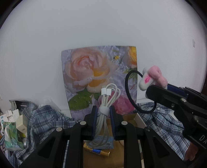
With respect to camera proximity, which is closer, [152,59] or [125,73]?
[125,73]

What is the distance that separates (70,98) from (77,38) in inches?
9.43

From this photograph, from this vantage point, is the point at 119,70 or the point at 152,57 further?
the point at 152,57

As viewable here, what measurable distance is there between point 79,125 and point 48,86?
0.330 m

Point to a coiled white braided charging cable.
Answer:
(103, 115)

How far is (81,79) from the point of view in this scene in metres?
0.284

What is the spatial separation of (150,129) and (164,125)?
29.1 cm

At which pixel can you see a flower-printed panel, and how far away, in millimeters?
(98, 72), 284 millimeters

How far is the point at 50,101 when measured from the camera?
0.332 m

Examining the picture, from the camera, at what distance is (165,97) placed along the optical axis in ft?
0.209

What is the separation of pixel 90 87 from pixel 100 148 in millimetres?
218

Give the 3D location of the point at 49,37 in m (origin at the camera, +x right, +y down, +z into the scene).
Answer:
(-0.219, -0.201, 0.219)

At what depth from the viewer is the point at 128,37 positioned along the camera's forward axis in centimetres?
27.3

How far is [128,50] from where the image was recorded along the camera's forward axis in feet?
0.903

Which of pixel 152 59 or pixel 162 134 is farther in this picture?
pixel 152 59

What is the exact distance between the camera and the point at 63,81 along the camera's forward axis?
30.9cm

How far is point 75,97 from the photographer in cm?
29.7

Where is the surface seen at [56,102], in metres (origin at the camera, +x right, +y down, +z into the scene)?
(-0.237, 0.081, 0.351)

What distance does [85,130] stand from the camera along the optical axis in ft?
0.230
